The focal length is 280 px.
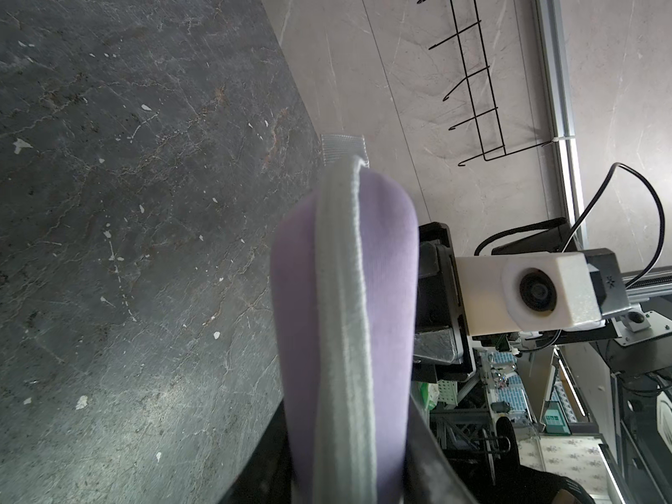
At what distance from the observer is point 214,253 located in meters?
0.320

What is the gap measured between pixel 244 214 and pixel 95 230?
0.551ft

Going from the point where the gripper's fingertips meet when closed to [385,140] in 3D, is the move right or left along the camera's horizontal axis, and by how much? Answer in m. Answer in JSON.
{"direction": "right", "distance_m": 0.115}

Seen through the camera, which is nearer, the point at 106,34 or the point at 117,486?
the point at 117,486

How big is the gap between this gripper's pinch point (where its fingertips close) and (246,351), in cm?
26.3

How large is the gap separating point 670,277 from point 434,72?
2.210ft

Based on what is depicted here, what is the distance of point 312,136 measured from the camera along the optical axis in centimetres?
61.8

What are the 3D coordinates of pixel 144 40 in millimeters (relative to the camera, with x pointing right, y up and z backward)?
(-203, 211, -300)

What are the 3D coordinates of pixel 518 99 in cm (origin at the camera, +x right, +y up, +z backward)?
(36.8, 28.8, -54.3)

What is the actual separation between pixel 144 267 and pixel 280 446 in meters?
0.244

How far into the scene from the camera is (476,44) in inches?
20.62

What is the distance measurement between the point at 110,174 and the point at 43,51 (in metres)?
0.092

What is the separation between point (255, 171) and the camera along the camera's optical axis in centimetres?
41.4

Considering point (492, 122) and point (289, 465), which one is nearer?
point (289, 465)

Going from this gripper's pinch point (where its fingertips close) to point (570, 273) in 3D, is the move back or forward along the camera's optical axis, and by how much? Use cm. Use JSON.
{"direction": "forward", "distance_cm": 2.4}

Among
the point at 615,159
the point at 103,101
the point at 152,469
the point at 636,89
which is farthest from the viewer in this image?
the point at 615,159

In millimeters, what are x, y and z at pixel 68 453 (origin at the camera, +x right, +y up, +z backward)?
(-168, -119, -190)

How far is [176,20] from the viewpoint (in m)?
0.346

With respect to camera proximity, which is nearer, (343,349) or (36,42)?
(343,349)

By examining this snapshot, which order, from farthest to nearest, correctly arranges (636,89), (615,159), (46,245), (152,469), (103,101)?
(615,159) > (636,89) > (103,101) > (152,469) > (46,245)

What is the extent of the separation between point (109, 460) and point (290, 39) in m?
0.706

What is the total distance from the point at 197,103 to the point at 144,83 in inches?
2.47

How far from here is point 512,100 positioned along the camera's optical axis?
54.7cm

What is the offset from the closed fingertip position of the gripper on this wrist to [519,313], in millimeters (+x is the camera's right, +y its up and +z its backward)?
(90, 18, -45)

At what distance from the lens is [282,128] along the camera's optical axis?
1.678 feet

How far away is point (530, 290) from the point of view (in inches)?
5.31

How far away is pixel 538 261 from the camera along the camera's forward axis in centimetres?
12.9
